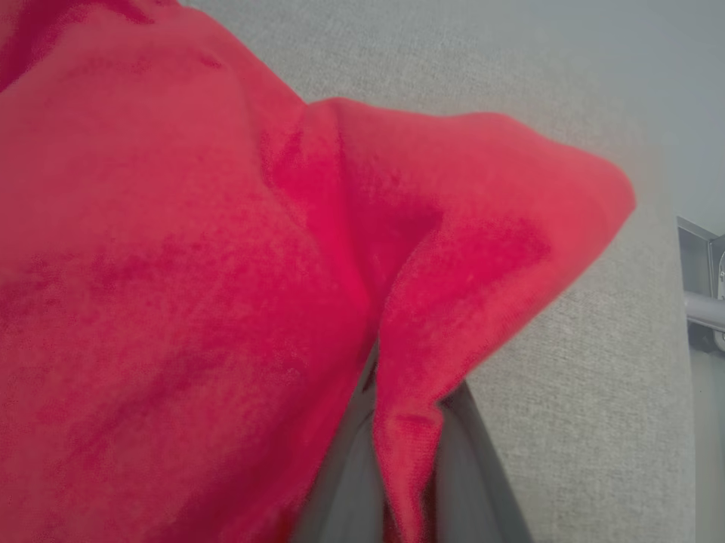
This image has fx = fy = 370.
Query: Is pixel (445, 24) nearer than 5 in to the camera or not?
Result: No.
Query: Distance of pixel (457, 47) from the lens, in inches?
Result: Approximately 8.1 in.
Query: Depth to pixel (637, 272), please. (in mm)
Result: Pixel (637, 272) sits about 160 mm away.
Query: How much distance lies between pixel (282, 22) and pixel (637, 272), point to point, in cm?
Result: That's roughly 20.4 cm.
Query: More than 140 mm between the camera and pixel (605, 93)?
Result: Yes.
